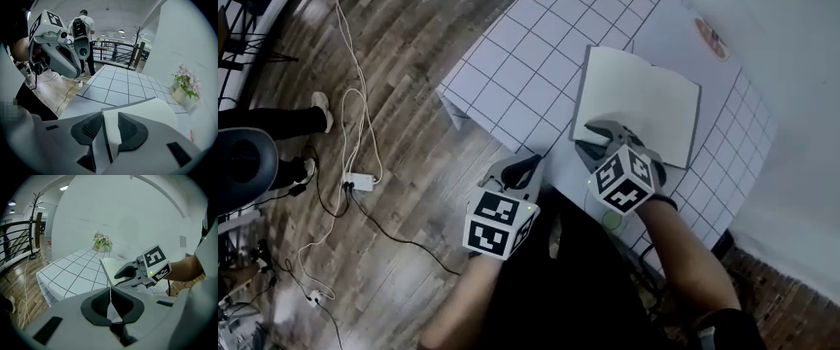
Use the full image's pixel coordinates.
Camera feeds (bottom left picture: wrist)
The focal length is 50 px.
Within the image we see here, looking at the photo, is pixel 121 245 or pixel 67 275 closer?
pixel 67 275

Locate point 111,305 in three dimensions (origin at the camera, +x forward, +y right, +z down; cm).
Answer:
(13.7, 0.8, 14.1)

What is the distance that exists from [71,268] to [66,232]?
78.4cm

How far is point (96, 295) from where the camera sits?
0.231ft

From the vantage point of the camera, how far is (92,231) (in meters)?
0.580

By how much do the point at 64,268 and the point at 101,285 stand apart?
0.165m

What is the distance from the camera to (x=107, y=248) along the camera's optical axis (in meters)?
0.655

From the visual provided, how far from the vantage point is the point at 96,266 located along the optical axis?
0.905 ft

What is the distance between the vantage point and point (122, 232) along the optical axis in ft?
1.855

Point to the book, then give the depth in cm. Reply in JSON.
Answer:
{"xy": [110, 265], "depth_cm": 33.8}

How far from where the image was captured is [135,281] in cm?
15.5

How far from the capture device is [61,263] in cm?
18.6

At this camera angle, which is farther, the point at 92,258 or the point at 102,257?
the point at 102,257

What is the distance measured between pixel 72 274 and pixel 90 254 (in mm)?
225

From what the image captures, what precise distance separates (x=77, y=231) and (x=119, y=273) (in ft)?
2.526

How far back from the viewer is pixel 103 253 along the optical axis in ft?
1.667

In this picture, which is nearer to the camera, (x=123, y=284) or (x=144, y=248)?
(x=123, y=284)

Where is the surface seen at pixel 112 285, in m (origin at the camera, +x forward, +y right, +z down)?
(0.199, 0.014, 0.096)
